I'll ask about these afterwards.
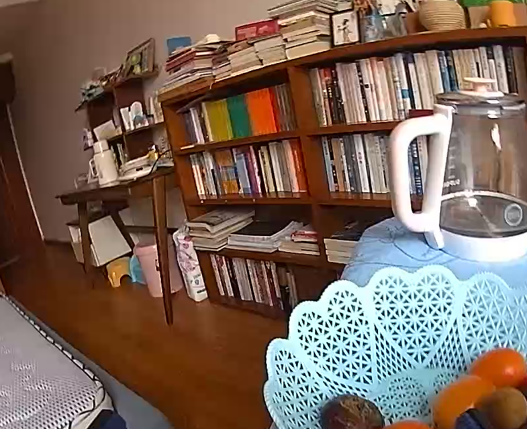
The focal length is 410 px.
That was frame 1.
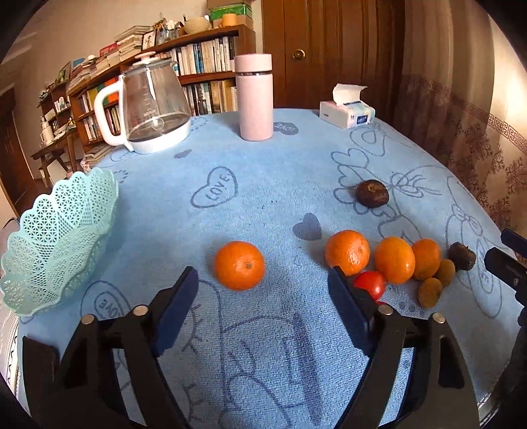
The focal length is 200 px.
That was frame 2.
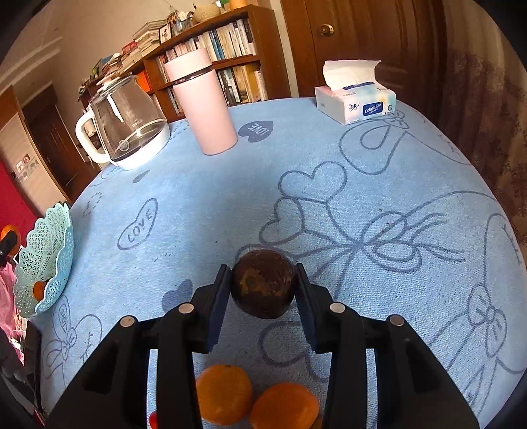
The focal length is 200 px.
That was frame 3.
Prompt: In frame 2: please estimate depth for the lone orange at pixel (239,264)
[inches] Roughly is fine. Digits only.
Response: 5

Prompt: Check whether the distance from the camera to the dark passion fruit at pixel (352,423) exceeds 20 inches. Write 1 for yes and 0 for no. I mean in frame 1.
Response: 0

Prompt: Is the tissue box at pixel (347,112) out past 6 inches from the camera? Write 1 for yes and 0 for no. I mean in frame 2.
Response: 1

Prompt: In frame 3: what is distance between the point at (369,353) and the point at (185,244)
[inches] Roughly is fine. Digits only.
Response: 7

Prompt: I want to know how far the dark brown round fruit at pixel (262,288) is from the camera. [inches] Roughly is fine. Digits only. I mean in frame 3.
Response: 4

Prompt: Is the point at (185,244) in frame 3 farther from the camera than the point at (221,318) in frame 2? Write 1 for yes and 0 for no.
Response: 1

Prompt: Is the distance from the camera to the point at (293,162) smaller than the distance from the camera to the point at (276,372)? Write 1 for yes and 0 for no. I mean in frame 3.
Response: 0

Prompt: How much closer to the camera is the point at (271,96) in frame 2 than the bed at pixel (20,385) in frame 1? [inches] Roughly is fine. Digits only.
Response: 25

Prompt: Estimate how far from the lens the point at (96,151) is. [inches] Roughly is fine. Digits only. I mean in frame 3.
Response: 13

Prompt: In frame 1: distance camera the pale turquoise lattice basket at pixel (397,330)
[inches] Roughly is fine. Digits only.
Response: 11

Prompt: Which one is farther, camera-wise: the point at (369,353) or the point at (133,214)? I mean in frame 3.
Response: point at (133,214)

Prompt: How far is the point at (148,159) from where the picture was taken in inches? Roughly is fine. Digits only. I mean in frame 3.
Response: 13

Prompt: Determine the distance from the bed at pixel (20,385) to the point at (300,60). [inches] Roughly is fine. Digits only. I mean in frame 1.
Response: 53

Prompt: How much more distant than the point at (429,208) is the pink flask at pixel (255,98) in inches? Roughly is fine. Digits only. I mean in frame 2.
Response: 3

